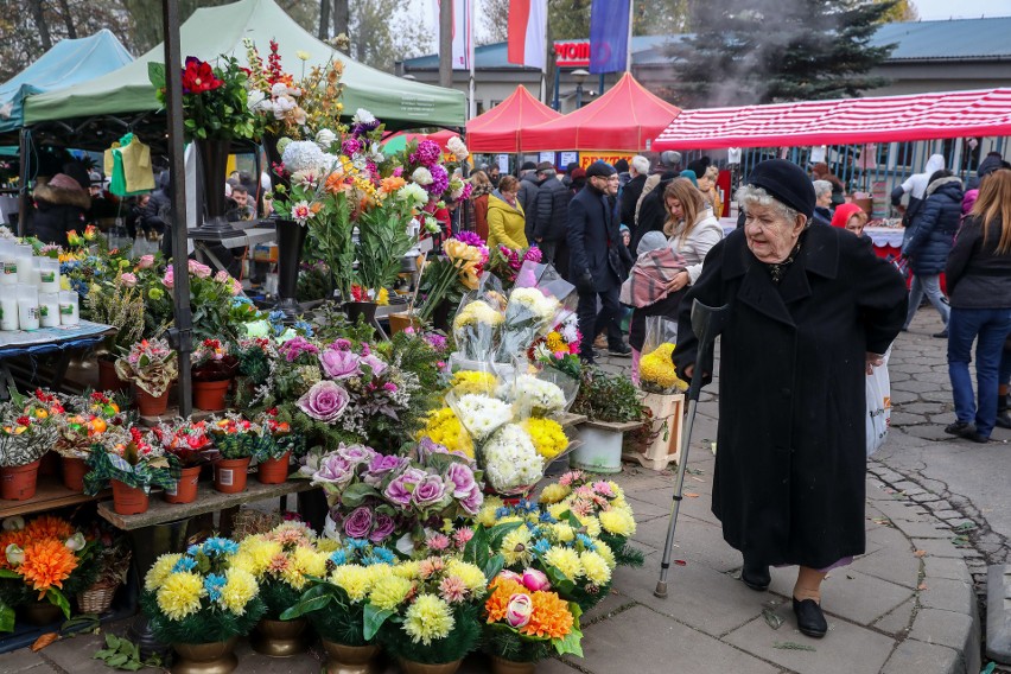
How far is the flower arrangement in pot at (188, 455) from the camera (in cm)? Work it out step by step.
Edge pixels: (184, 419), (184, 504)
Physical size ≈ 31.1 cm
Size in pixels = 504 - 419 = 85 px
Focal length ≈ 860 px
Distance from the camera = focal length · physical size / size in pixels = 860 · 31.1 / 85 = 314.7 cm
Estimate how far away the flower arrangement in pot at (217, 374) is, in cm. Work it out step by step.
Edge pixels: (214, 338), (214, 411)
Physical size ≈ 31.5 cm
Size in pixels = 411 - 338 = 73 px
Distance from the camera = focal length · physical size / size in pixels = 860 · 31.5 / 73 = 371.1 cm
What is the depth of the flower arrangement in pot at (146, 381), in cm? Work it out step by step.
Edge pixels: (145, 338), (145, 416)
Physical size ≈ 31.8 cm
Size in pixels = 416 - 338 = 78 px
Distance from the camera = focal length · physical size / size in pixels = 860 · 31.8 / 78 = 350.6 cm
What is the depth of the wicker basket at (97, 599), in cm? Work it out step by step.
Edge pixels: (77, 597), (114, 597)
Physical size ≈ 14.4 cm
Size in pixels = 114 - 77 = 37 px
Distance from the camera = focal length · physical size / size in pixels = 860 · 14.4 / 37 = 334.7 cm
